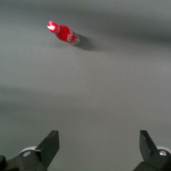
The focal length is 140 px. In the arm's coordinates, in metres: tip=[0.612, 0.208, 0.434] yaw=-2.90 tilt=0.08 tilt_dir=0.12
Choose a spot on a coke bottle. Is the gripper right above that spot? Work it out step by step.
Coke bottle: pixel (64, 32)
Going straight down, the gripper lands at: (112, 86)
Error right in the picture ≈ -0.155 m
Error up in the picture ≈ 0.196 m
Picture right, in the arm's axes = (cos(yaw), sin(yaw)) = (cos(-2.90), sin(-2.90)) = (-0.971, -0.239)
Picture up, in the arm's axes = (-sin(yaw), cos(yaw)) = (0.239, -0.971)
Move = error right * picture right + error up * picture up = -0.155 * (-0.971, -0.239) + 0.196 * (0.239, -0.971) = (0.197, -0.153) m
New position = tip + move = (0.612, 0.208) + (0.197, -0.153) = (0.809, 0.055) m
Length of the move = sqrt(0.197^2 + (-0.153)^2) = 0.249 m
Lined up (within 0.02 m)? 0.249 >= 0.02, so no
